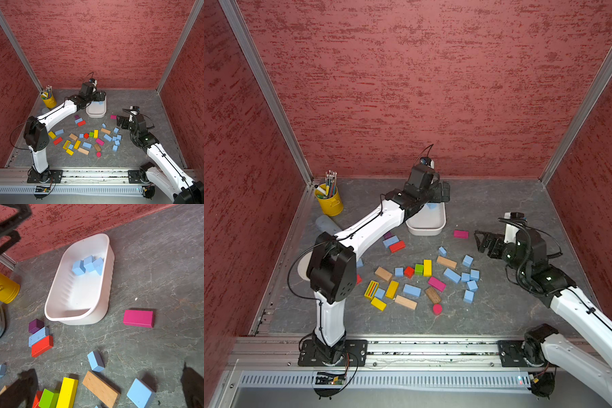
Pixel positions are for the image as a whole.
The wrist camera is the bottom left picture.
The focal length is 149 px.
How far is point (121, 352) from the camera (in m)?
0.30
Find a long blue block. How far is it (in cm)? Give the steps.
Location: (38, 336)
Edges: (28, 342), (49, 329)
Size in pixels = sqrt((49 - 28)**2 + (342 - 329)**2) = 25 px
True size ~ 6.7 cm
Distance = focal length * true size / size in pixels = 149 * 6.7 / 25 = 39.9 cm
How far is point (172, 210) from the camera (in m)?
0.43
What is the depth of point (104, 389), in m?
0.27
